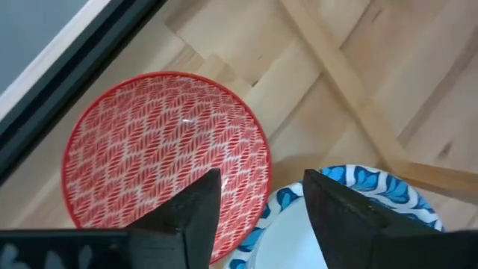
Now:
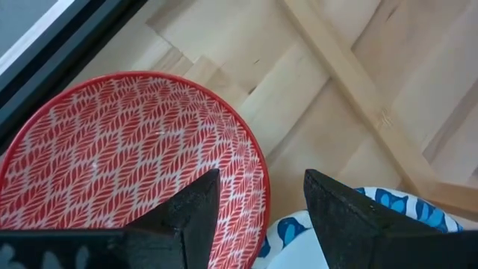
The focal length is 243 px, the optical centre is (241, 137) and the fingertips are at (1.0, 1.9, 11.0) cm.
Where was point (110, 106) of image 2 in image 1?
[141, 98]
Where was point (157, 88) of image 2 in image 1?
[181, 84]
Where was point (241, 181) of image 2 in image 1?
[247, 159]
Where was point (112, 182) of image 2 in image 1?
[139, 161]
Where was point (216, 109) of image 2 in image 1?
[229, 101]
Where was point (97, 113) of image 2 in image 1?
[130, 104]
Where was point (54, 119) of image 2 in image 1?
[102, 109]
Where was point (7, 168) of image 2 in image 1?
[69, 147]
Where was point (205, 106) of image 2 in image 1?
[219, 99]
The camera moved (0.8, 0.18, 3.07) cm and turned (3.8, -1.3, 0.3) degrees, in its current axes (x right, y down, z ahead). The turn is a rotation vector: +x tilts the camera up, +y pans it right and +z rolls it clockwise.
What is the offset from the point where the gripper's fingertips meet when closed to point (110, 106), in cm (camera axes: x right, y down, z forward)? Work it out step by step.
Match in image 1: (141, 98)
Lens distortion: small
Corrected for the turn = (141, 98) rotated by (-3.8, 1.3, -0.3) degrees = (148, 115)
Shift in x = 148 - 110 = 38 px
Pixels from centre = 148 - 241 = -93 px
Depth = (focal length * move right - pixels from centre * move ahead) / shift = (243 * 0.8 - (-93) * 3.07) / 38 = (194.4 - (-285.51)) / 38 = 479.91 / 38 = 12.6 cm
Right of the camera = (x - centre x) * depth / focal length = (110 - 241) * 12.6 / 243 = -6.8 cm
Down from the camera = (y - centre y) * depth / focal length = (106 - 137) * 12.6 / 243 = -1.6 cm
Offset = (right, down, depth) - fingertips = (-6.8, -1.6, 12.6) - (1.0, 1.9, 11.0) = (-7.8, -3.5, 1.6) cm
Between the fingers? no
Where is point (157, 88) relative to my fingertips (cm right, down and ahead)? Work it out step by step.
Match in image 1: (181, 84)
Lens distortion: small
Corrected for the turn = (181, 84) rotated by (-3.8, 1.3, -0.3) degrees = (187, 101)
Shift in x = 187 - 157 = 30 px
Pixels from centre = 187 - 241 = -54 px
Depth = (focal length * move right - pixels from centre * move ahead) / shift = (243 * 0.8 - (-54) * 3.07) / 30 = (194.4 - (-165.78)) / 30 = 360.18 / 30 = 12.0 cm
Right of the camera = (x - centre x) * depth / focal length = (157 - 241) * 12.0 / 243 = -4.1 cm
Down from the camera = (y - centre y) * depth / focal length = (88 - 137) * 12.0 / 243 = -2.4 cm
Offset = (right, down, depth) - fingertips = (-4.1, -2.4, 12.0) - (1.0, 1.9, 11.0) = (-5.1, -4.3, 1.0) cm
Between the fingers? no
